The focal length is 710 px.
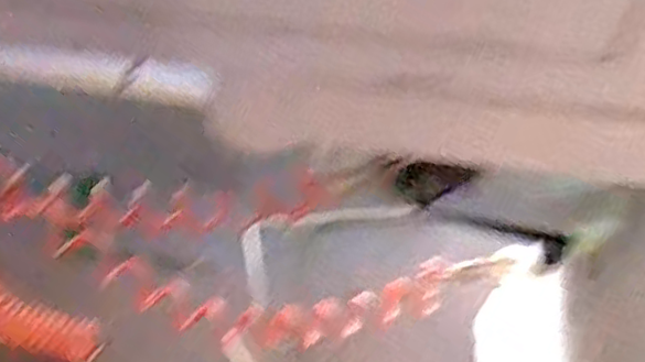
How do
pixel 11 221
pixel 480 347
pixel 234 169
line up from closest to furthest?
pixel 11 221, pixel 234 169, pixel 480 347

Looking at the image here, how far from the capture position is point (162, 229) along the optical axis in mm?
1161

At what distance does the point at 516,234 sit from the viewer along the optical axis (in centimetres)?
127.9

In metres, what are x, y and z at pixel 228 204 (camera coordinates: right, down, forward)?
(-0.162, 0.040, 1.197)

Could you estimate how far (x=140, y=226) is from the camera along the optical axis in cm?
114.0

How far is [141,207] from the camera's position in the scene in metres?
1.117

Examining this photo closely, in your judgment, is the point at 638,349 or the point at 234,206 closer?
the point at 638,349

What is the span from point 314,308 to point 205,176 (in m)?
0.341

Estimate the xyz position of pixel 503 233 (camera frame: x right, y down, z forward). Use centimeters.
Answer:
(30.8, 9.4, 128.6)

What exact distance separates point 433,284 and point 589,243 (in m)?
0.360

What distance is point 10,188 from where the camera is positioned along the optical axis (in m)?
0.985

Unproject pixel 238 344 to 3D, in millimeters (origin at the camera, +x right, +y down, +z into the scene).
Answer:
(-156, 305, 1289)

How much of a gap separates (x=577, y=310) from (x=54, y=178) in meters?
0.769

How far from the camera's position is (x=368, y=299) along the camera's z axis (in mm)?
1324

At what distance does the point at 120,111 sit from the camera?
100.8 cm

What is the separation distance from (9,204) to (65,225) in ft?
0.349

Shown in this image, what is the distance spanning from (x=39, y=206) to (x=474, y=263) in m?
0.757

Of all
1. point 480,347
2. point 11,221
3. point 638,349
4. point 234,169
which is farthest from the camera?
point 480,347

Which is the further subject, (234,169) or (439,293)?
(439,293)

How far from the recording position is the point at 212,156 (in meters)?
1.136

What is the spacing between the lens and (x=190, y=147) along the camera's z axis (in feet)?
3.669

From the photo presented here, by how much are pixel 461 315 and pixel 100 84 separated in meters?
0.789
